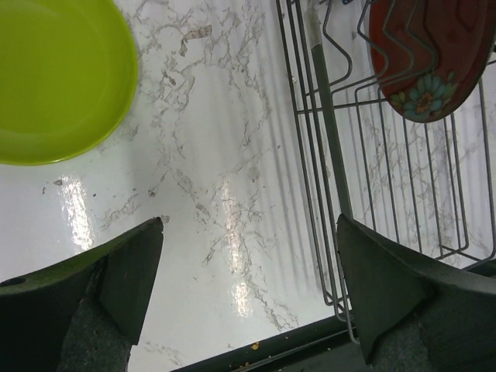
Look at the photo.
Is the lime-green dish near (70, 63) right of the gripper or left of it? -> left
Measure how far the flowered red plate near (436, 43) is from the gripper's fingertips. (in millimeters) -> 222 mm
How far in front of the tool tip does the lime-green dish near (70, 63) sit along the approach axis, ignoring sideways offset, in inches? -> 5.5 in
